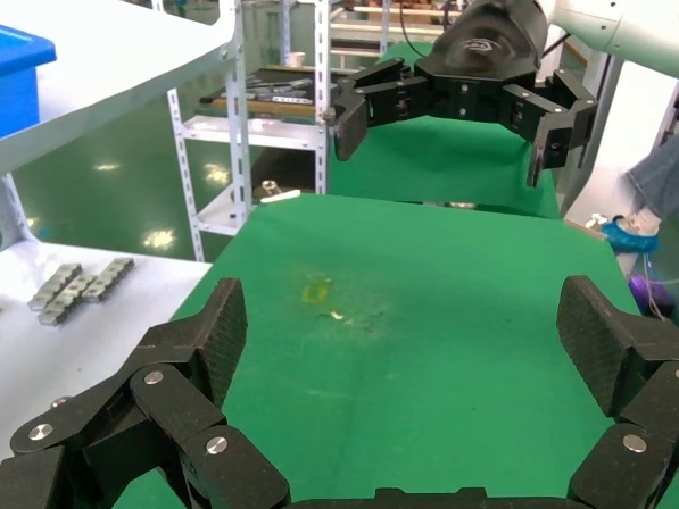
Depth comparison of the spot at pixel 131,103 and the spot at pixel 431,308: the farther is the spot at pixel 431,308.
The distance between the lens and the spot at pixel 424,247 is 75 cm.
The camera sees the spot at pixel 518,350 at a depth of 57 cm.
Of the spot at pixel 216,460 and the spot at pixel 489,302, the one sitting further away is the spot at pixel 489,302.
